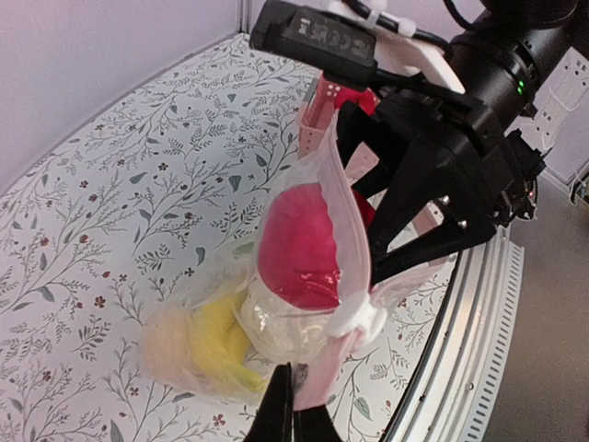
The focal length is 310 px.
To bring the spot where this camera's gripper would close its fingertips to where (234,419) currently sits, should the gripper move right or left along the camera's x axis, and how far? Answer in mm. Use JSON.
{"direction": "left", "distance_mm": 64}

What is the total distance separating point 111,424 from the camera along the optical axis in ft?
0.87

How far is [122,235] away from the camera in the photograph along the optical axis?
0.40 meters

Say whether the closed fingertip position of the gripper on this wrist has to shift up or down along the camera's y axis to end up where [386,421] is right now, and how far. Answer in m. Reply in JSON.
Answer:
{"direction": "down", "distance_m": 0.189}

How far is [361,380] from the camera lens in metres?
0.33

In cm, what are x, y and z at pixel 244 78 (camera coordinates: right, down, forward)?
(-10.4, -30.3, 64.0)

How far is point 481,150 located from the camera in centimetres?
11.2

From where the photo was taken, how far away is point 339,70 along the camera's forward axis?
0.12 metres

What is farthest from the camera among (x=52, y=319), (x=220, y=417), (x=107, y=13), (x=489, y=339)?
(x=107, y=13)

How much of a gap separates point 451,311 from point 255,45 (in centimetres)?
41.9

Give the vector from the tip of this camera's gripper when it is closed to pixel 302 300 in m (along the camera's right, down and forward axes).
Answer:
(0.005, -0.005, 0.076)

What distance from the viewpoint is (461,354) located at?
0.36 m

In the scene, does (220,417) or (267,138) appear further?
(267,138)

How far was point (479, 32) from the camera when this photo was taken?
12.9 centimetres

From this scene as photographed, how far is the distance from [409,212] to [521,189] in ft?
0.21

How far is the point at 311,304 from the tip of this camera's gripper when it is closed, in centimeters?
7.7

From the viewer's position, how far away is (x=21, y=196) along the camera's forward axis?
1.350 ft

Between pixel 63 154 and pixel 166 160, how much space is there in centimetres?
22.1

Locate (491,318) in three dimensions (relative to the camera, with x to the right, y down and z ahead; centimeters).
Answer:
(29.9, 15.2, 38.8)

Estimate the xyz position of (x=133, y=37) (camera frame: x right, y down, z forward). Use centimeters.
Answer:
(-33.4, -37.9, 53.3)

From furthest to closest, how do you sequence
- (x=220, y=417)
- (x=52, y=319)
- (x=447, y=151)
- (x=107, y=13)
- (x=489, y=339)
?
(x=107, y=13), (x=489, y=339), (x=52, y=319), (x=220, y=417), (x=447, y=151)

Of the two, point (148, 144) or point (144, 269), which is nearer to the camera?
point (144, 269)

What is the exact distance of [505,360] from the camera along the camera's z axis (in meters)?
0.35

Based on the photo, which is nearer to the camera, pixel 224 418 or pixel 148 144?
pixel 224 418

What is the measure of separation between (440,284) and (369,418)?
0.696 feet

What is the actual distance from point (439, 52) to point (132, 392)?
410mm

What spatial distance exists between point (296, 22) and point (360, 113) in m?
0.09
